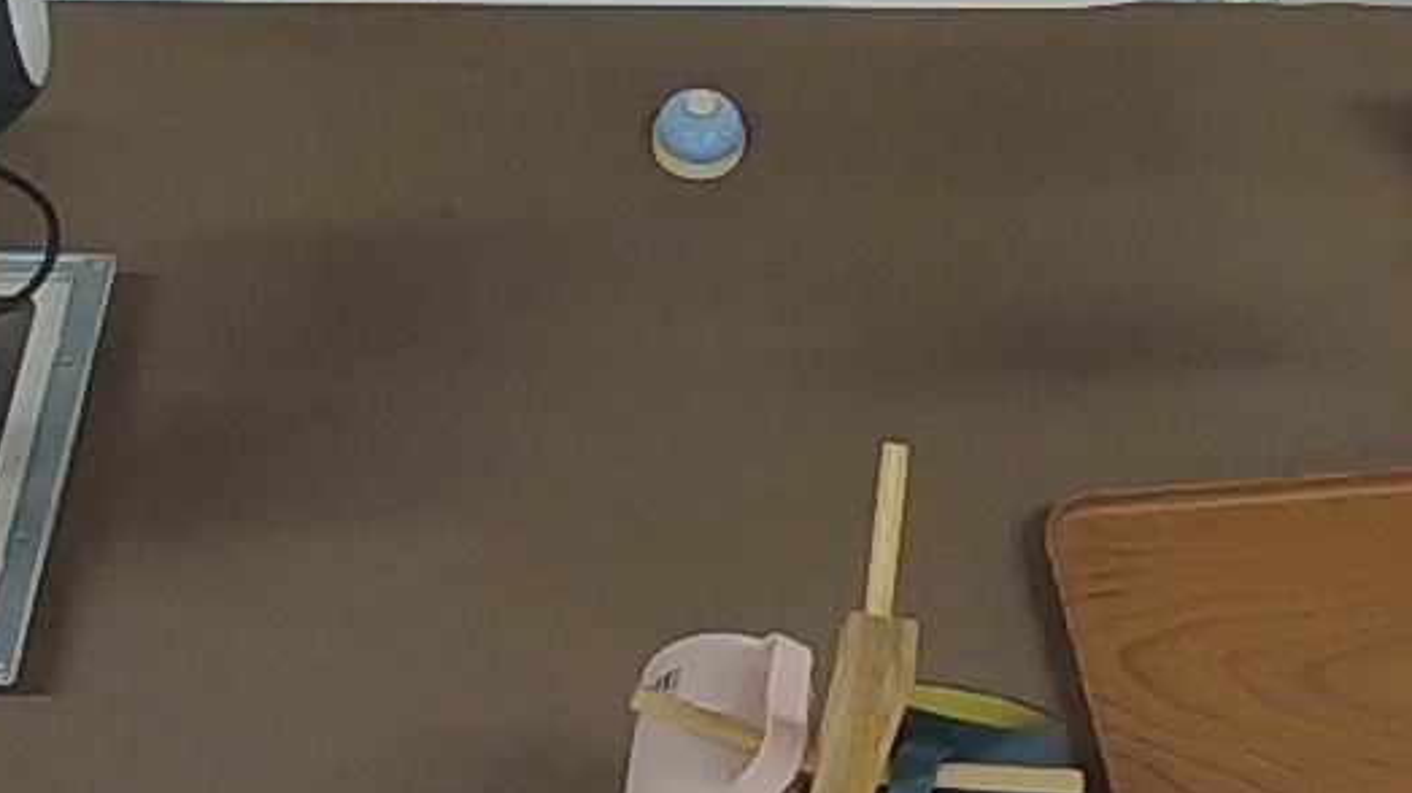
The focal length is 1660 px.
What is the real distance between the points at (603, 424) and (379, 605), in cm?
17.6
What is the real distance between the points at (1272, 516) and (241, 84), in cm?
75.1
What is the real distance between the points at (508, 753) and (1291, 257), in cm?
61.3
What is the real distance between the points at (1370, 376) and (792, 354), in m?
0.37
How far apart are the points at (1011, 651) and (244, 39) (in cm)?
69.6
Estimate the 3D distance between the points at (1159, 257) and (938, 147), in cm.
17.1
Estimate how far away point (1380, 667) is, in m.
0.94
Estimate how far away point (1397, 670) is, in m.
0.94
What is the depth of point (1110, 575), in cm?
96.4
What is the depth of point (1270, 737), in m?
0.91
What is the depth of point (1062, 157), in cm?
116.7
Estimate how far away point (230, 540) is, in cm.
97.8
